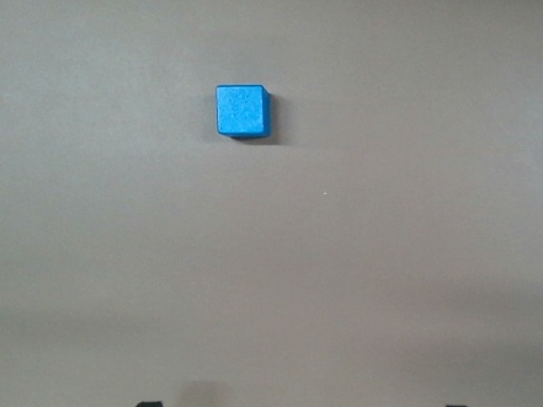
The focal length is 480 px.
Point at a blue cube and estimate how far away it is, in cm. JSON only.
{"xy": [243, 111], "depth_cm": 49.1}
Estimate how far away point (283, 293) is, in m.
0.572
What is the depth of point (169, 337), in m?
0.580
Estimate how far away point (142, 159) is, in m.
0.550
